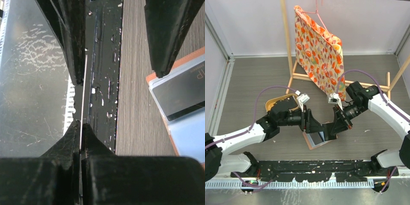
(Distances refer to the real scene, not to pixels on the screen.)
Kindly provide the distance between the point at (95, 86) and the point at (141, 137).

My estimate is 13.6 centimeters.

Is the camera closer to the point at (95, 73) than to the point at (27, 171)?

No

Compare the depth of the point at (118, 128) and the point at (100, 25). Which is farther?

I think the point at (100, 25).

